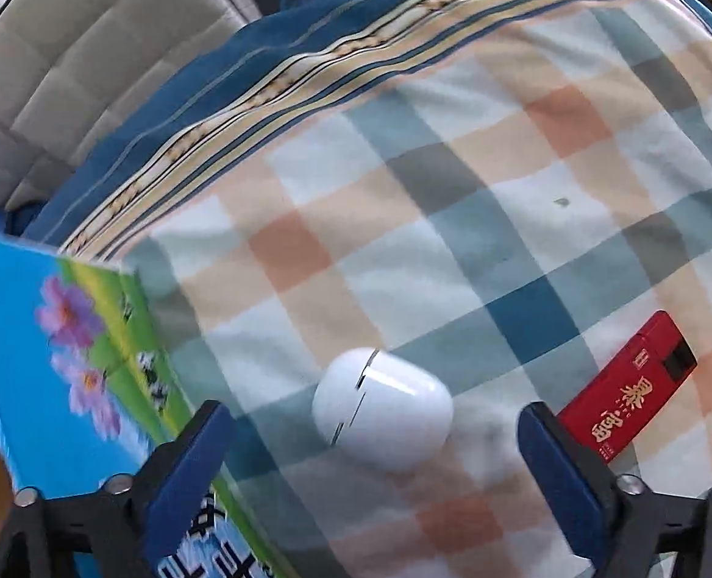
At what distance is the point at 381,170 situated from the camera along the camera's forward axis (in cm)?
15.5

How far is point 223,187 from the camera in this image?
0.560 ft

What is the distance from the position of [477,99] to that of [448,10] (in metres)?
0.05

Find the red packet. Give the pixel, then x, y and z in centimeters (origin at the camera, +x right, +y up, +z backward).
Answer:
[628, 388], at (11.3, -4.1, -12.3)

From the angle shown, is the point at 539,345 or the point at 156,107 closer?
the point at 539,345

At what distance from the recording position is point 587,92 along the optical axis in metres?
0.13

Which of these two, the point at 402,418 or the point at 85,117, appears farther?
the point at 85,117

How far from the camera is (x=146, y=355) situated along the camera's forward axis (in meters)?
0.16

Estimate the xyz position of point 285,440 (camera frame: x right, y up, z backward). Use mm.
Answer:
(-32, -67, -155)

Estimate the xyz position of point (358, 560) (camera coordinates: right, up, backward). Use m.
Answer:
(0.000, -0.127, -0.143)

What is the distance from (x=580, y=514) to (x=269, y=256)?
0.15m

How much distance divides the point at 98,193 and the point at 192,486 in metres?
0.20

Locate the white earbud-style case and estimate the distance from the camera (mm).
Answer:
(381, 413), 143 mm

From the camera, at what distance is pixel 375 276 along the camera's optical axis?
0.15 meters

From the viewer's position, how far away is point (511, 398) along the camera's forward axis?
13.8cm

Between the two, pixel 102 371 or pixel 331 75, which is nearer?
pixel 102 371

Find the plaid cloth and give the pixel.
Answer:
(499,192)

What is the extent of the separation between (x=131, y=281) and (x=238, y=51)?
139 millimetres

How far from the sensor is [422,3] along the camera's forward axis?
0.478ft

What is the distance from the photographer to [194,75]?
0.18 meters
